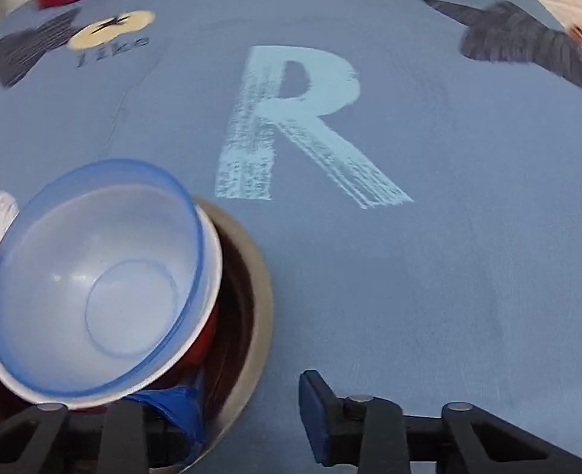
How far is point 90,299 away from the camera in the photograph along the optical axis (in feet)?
0.578

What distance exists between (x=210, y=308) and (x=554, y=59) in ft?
1.439

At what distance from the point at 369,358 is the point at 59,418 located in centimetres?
14.9

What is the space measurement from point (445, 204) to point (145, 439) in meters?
0.226

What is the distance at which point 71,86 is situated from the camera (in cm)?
38.8

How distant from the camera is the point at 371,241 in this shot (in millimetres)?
242

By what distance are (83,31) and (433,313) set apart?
523 mm

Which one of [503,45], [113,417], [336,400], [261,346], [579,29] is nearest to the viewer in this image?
[113,417]

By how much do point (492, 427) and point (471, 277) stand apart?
0.155 meters

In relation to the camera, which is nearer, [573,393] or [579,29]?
[573,393]

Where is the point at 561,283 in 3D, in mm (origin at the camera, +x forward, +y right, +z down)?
(217, 150, 23)

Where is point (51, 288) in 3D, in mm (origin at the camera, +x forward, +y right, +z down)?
(174, -103, 21)

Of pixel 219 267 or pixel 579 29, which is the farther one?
pixel 579 29

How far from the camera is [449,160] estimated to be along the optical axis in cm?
28.2

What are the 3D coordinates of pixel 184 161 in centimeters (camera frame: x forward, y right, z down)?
(29.4, -7.0, -5.1)

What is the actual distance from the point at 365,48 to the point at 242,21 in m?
0.145

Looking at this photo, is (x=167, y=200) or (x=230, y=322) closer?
(x=230, y=322)

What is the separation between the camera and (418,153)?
0.287 metres

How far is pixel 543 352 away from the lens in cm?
19.3

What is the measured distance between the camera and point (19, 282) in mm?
170

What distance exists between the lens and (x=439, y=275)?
0.226 meters

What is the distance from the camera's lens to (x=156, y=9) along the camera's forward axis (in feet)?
1.643

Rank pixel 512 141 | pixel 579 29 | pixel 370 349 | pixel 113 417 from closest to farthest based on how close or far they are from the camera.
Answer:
pixel 113 417
pixel 370 349
pixel 512 141
pixel 579 29
